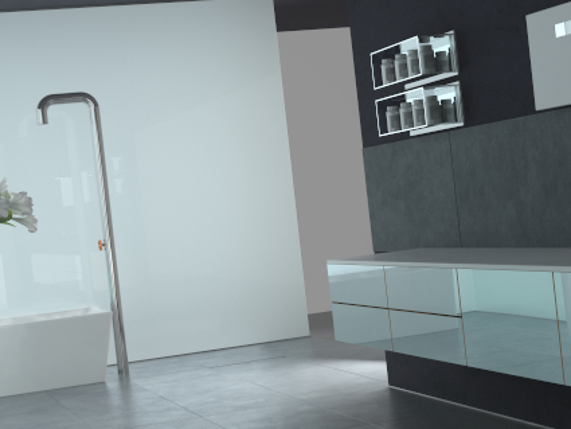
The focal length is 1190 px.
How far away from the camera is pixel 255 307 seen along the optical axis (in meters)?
13.0

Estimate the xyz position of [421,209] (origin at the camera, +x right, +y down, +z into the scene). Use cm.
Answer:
(95, -4, 842)

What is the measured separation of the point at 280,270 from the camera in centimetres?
1310

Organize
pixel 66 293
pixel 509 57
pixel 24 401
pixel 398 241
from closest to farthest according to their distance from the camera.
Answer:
pixel 509 57, pixel 398 241, pixel 24 401, pixel 66 293

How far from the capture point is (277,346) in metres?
12.6

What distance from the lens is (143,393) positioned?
403 inches

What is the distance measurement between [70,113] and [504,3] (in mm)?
6285

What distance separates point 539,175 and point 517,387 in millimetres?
1400

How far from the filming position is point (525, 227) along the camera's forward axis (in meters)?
7.17

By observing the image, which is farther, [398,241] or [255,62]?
[255,62]

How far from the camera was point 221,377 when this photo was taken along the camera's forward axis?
10751mm

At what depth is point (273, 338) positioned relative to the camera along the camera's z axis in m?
13.1

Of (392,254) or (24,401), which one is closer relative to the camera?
(392,254)

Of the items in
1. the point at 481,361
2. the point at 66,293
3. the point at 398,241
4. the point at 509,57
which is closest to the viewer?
the point at 481,361

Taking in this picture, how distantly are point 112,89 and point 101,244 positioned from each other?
5.98ft

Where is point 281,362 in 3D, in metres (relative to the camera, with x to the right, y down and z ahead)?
(-0.04, 1.41, 11.34)

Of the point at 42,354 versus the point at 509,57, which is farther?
the point at 42,354

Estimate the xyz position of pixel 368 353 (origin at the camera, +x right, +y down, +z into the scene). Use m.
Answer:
(0.78, 1.31, 11.35)

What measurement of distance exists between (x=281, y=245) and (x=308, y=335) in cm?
104

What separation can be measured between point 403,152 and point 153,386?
3465 mm

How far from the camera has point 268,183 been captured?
13080mm

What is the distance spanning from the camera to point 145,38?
12.7 metres

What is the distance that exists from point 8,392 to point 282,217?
12.3 feet
